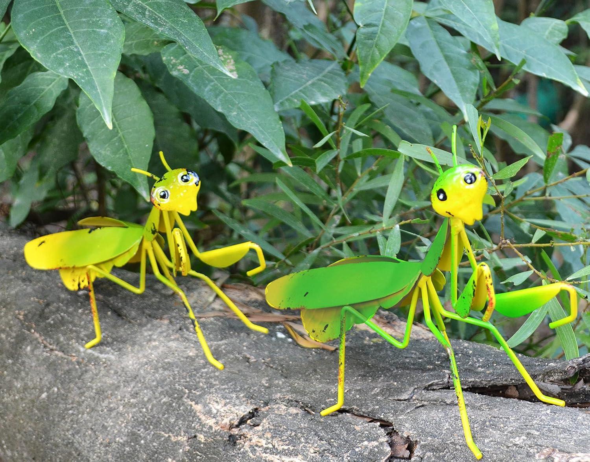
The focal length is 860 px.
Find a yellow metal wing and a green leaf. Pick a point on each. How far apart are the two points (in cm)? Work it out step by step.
Yellow metal wing: at (81, 247), depth ≈ 76.3 cm
Green leaf: at (122, 133), depth ≈ 75.7 cm
Offset across the image ≈ 10.7 cm
Depth offset = 76.3 − 75.7 = 0.6 cm
Total distance = √(offset across the image² + depth offset²) = √(10.7² + 0.6²) = 10.7 cm
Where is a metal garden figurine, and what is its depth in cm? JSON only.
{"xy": [415, 282], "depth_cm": 66.3}
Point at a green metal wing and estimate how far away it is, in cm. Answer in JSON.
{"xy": [342, 285], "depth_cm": 68.4}
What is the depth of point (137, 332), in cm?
77.1
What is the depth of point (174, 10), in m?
0.698
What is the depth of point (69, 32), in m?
0.659
